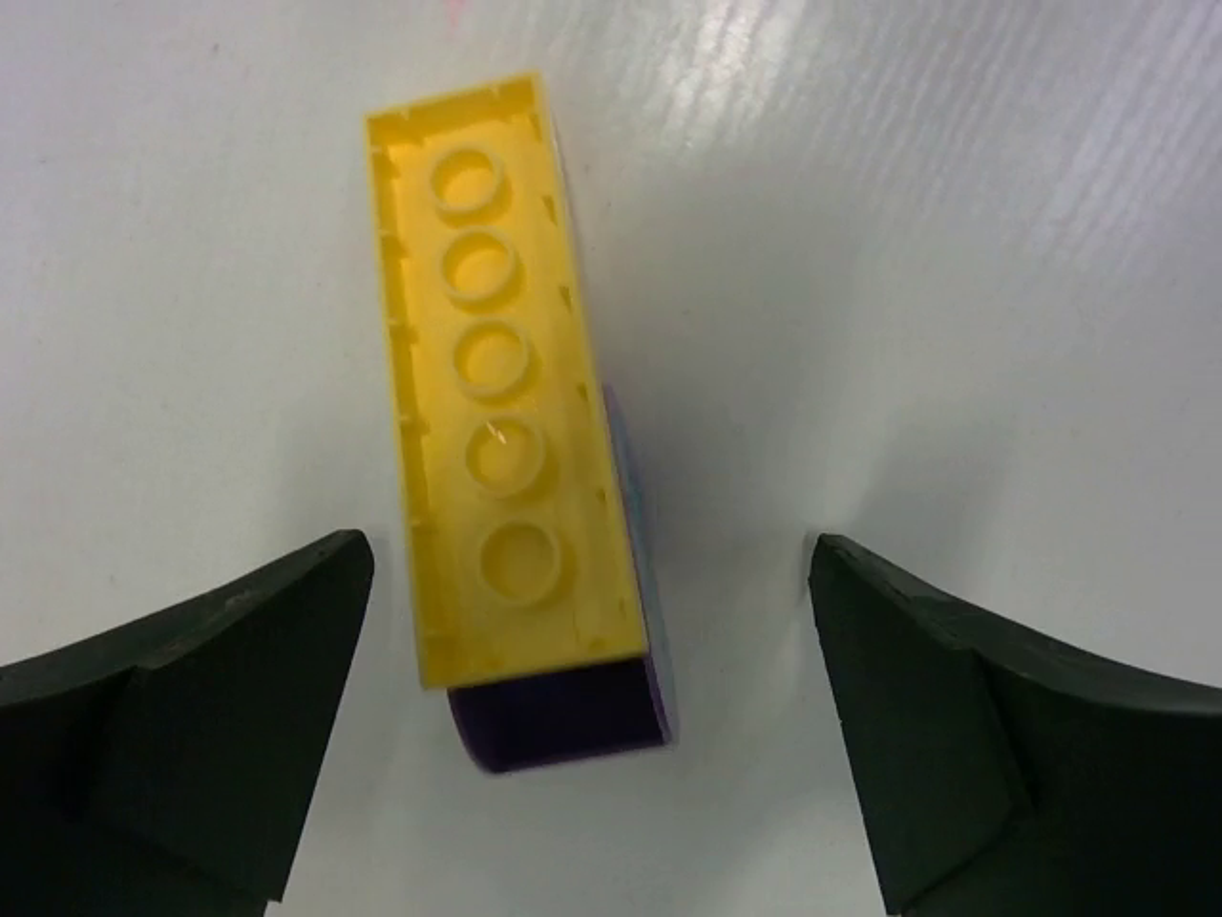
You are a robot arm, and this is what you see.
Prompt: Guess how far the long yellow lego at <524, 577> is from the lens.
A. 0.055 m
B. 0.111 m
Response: B

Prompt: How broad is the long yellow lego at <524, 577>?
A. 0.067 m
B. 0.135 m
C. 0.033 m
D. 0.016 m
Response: C

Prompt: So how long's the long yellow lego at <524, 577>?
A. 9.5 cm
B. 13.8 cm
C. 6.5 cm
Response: A

